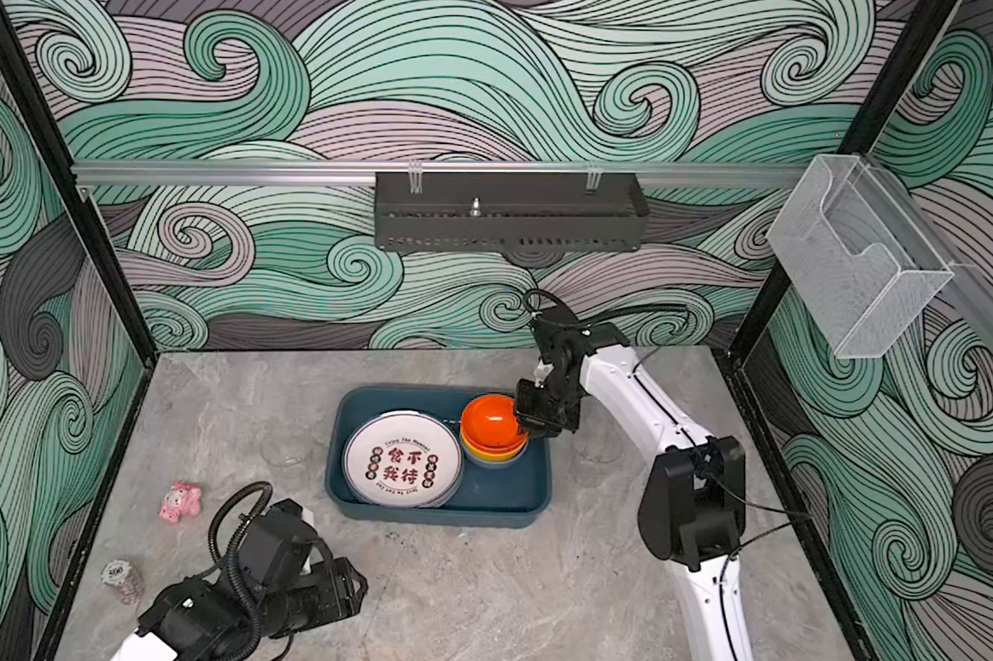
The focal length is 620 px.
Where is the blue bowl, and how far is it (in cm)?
(476, 460), 103.0 cm
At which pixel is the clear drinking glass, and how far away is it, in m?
(289, 452), 1.053 m
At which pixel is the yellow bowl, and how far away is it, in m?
(485, 459), 1.030 m
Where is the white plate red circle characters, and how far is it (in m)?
(405, 459), 1.044 m
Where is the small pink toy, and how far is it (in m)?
(183, 498), 0.985 m
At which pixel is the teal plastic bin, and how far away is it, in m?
(395, 452), 1.057 m
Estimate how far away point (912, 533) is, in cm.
86.3
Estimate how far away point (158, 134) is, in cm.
95.4
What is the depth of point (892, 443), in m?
0.90
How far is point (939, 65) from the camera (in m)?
0.82
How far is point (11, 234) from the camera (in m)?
0.87
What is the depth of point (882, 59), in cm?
86.7
